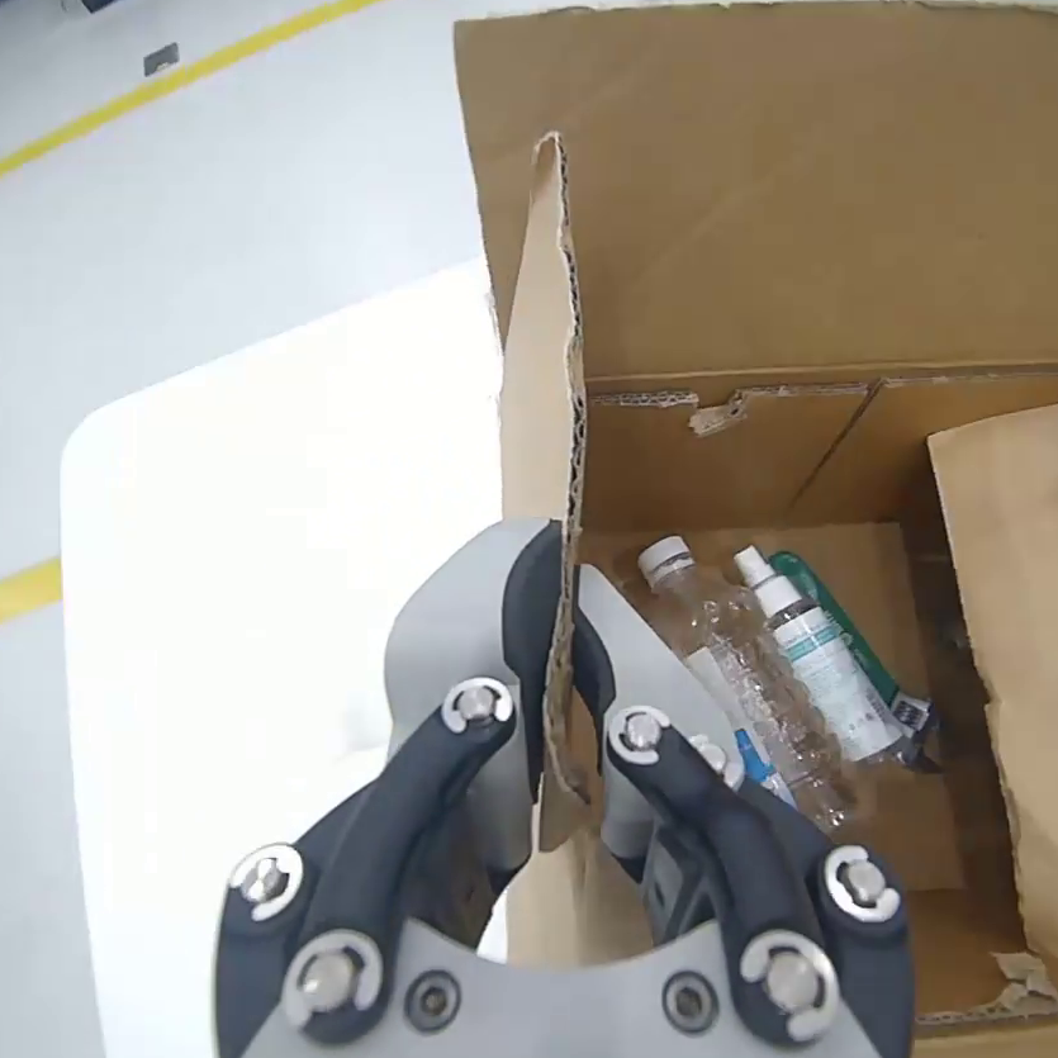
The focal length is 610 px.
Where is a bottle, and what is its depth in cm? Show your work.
Pixel: (807, 636)
Opposite edges: (792, 669), (843, 636)
Span in the image = sqrt((843 - 792)**2 + (669 - 636)**2) = 61 px
True span ~ 3.1 cm
Distance = focal length * true span / span in the image = 610 * 3.1 / 61 = 31.0 cm
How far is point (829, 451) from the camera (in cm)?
29.4
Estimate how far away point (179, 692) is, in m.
0.432
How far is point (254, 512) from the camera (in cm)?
46.8
